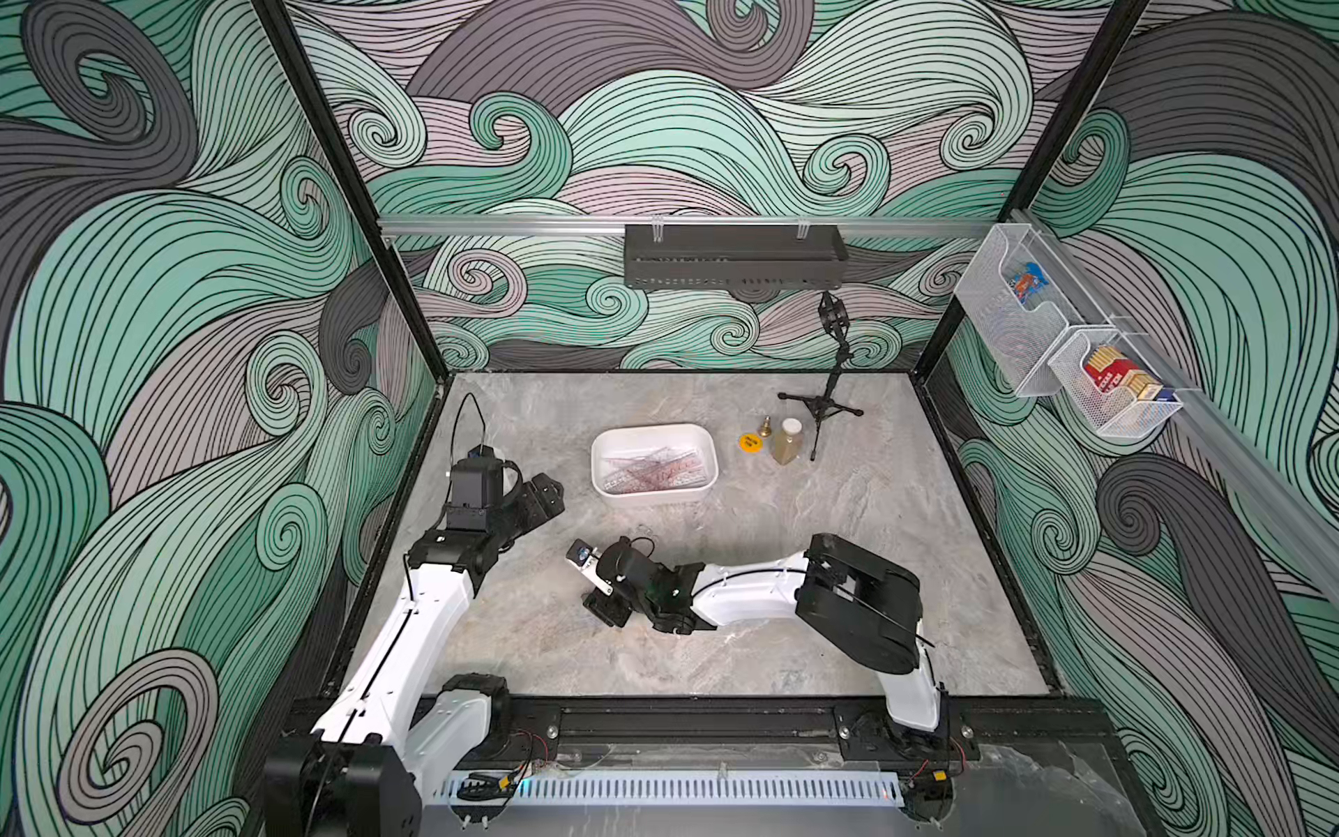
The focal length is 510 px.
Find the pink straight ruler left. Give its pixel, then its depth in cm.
(687, 471), 104.4 cm
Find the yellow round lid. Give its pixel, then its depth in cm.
(748, 442), 110.0 cm
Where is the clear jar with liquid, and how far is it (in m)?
(788, 440), 1.005 m
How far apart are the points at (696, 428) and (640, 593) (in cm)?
43.4
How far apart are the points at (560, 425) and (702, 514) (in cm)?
38.1
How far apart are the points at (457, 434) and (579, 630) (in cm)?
54.7
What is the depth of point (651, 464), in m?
1.042
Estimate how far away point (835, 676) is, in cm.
80.4
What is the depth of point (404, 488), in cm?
108.4
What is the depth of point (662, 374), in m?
1.246
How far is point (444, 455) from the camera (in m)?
1.081
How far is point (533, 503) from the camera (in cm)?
73.2
